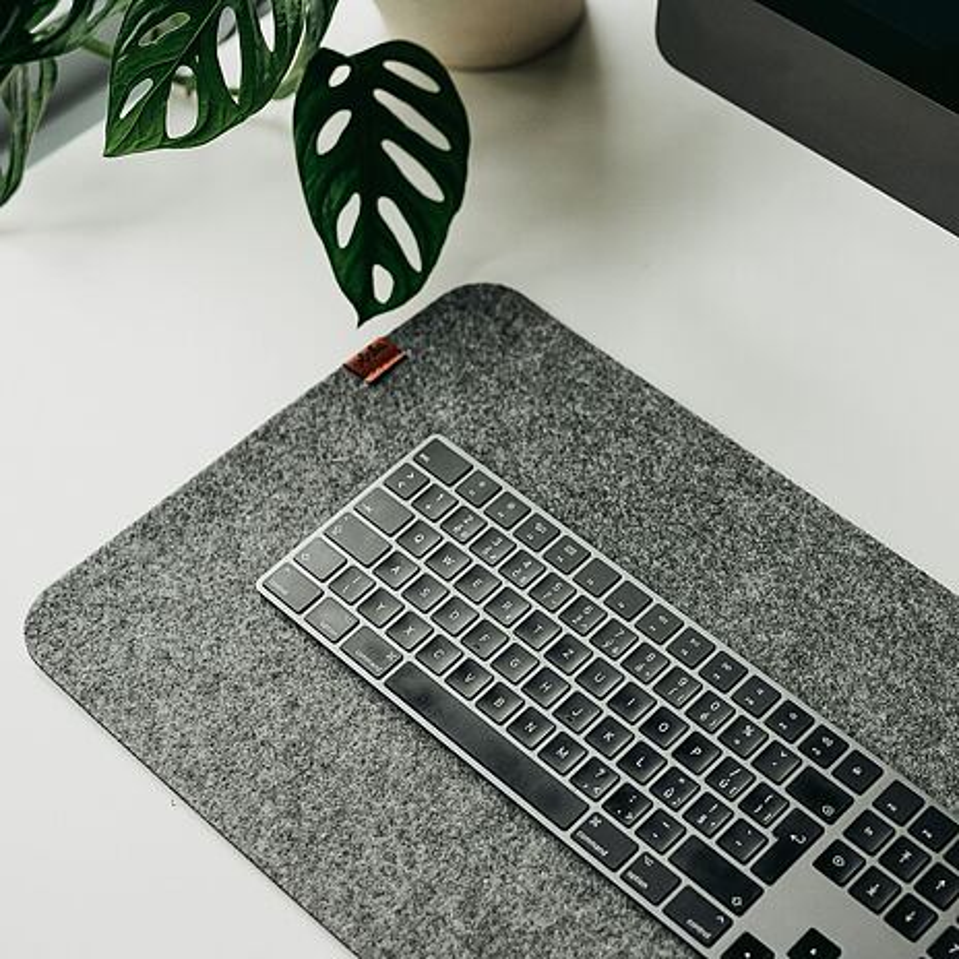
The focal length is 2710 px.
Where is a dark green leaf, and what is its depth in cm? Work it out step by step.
Location: (381, 166)
Edges: (379, 46), (385, 311)
Apparent size = sqrt((385 - 379)^2 + (311 - 46)^2) = 265 px
True size: about 10.2 cm
Depth = focal length * true size / apparent size = 2710 * 10.2 / 265 = 104.3 cm
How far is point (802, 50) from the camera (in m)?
0.93
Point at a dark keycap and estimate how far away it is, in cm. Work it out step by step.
Location: (486, 747)
Edges: (393, 672), (575, 819)
Apparent size = sqrt((575 - 393)^2 + (819 - 672)^2) = 234 px
True size: about 8.1 cm
Depth = focal length * true size / apparent size = 2710 * 8.1 / 234 = 93.8 cm
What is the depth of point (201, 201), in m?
1.11
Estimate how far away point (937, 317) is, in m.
1.05
